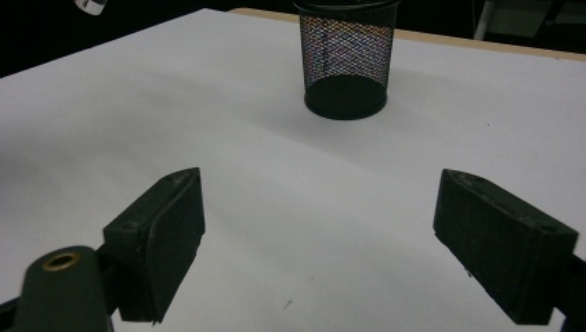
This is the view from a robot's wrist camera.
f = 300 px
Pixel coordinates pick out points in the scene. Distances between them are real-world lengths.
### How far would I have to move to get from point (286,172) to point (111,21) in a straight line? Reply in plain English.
roughly 123.5 centimeters

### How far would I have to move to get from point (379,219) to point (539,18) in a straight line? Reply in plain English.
roughly 160.0 centimeters

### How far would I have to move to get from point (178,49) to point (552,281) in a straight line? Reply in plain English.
roughly 49.8 centimeters

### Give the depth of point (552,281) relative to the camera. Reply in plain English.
6.4 centimeters, roughly.

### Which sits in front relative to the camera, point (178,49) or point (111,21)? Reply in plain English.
Point (178,49) is closer to the camera.

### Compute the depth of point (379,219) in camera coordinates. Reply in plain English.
The depth is 19.4 centimeters.

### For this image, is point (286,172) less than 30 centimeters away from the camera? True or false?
True.

